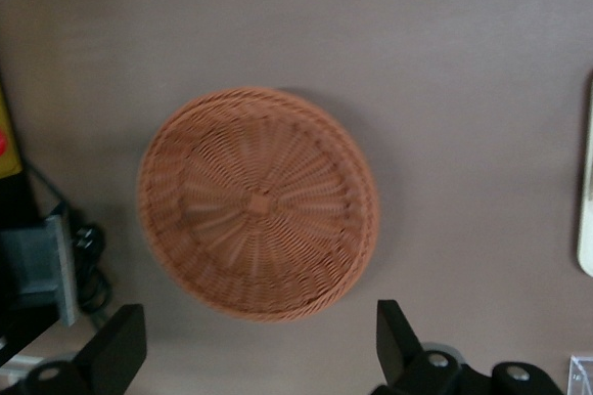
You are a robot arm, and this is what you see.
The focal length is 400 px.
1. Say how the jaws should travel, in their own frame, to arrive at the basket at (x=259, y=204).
left: 2.3 inches, down: 1.8 inches, forward: 13.5 inches
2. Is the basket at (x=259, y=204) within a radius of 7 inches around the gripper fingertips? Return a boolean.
false
